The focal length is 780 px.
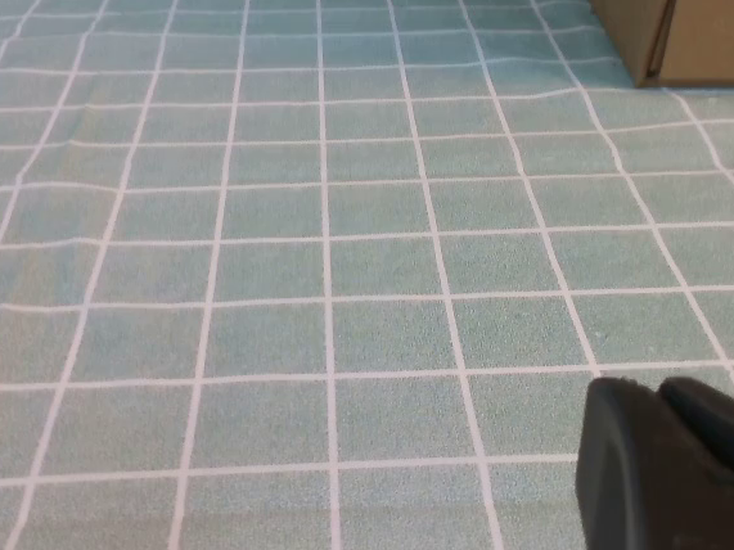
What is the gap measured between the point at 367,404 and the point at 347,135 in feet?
0.557

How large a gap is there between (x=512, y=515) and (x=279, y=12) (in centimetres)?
36.9

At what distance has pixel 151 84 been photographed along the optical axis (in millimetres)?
430

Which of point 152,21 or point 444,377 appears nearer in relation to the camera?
point 444,377

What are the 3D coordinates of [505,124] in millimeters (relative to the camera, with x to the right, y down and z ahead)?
(70, -77, 399)

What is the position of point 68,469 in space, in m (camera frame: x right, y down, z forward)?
(-0.094, 0.062, 0.247)

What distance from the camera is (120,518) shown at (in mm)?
235

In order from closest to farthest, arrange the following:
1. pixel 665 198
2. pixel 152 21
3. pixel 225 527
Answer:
pixel 225 527 → pixel 665 198 → pixel 152 21

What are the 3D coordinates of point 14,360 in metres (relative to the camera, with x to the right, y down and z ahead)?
(-0.127, 0.031, 0.281)

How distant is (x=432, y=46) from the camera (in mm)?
463

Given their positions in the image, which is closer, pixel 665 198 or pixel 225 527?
pixel 225 527

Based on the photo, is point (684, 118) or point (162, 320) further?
point (684, 118)

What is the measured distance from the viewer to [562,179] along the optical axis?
36.4 centimetres

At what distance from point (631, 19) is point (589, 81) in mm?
41

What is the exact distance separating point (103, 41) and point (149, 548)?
33.9 cm

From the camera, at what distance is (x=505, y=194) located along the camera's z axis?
0.356 m

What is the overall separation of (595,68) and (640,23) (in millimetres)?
33

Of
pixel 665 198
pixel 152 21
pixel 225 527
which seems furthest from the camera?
pixel 152 21

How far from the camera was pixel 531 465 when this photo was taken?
25.0 centimetres

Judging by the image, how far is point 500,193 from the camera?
1.167 ft

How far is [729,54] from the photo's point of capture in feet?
1.339

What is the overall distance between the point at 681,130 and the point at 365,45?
18.4 centimetres

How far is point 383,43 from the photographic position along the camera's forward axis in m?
0.466
